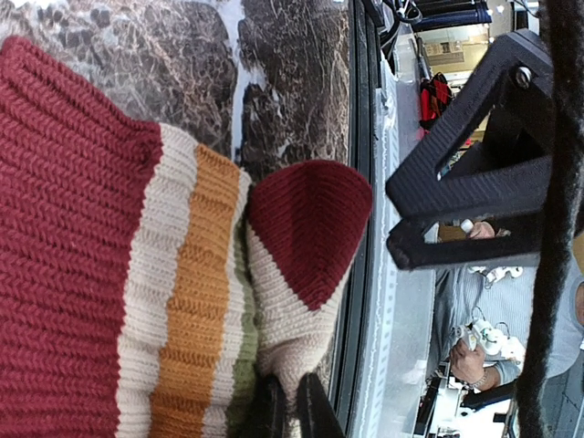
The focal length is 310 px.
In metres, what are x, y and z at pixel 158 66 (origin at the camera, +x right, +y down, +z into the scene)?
(-0.034, -0.042, 0.074)

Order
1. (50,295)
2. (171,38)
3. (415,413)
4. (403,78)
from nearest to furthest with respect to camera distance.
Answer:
(50,295) < (171,38) < (403,78) < (415,413)

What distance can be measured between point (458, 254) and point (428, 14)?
67.3cm

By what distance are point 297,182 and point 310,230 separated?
0.57 inches

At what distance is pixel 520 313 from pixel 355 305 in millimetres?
922

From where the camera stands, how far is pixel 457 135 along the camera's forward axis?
0.270 feet

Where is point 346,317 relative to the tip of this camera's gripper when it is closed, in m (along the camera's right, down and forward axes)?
(0.035, 0.007, 0.092)

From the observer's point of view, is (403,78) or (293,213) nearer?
(293,213)

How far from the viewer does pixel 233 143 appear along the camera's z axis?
0.10 metres

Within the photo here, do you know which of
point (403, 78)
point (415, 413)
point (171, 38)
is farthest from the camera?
point (415, 413)

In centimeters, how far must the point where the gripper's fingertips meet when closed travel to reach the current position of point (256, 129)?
8.8

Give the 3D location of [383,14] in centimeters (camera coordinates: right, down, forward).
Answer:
(10.8, -22.5, 28.0)

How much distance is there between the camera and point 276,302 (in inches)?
3.37

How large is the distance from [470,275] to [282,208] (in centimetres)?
99.8

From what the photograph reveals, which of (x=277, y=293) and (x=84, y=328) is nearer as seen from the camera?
(x=84, y=328)

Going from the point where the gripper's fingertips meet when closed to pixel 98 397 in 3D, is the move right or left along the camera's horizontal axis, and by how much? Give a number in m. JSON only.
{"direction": "left", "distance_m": 0.037}

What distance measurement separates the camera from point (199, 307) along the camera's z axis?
0.219 ft

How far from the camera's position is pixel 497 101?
0.280 ft

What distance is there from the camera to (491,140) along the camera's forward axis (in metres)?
0.12

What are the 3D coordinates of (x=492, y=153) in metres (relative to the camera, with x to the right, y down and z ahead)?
(0.098, -0.031, 0.123)

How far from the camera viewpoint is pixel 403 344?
320mm

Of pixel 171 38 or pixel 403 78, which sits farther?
pixel 403 78

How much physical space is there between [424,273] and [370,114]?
12.02 inches

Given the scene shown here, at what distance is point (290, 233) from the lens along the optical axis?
0.291 ft

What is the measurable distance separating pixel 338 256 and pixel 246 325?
3.2 centimetres

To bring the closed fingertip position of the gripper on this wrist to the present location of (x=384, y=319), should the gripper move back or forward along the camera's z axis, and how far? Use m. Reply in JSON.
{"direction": "forward", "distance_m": 0.151}

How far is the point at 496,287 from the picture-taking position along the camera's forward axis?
2.700ft
